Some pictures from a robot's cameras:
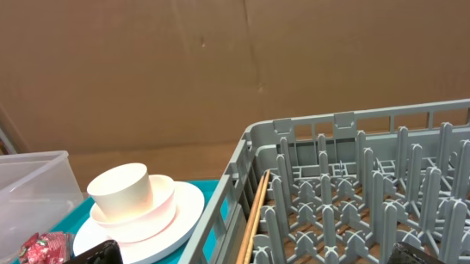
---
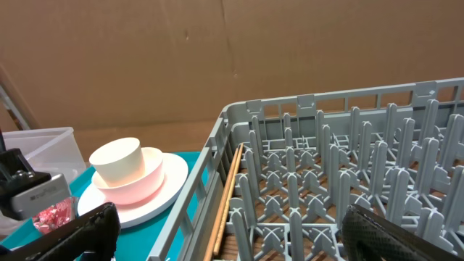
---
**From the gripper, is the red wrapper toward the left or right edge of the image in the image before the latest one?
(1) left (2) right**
(1)

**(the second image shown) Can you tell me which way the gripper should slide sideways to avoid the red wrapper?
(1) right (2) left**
(1)

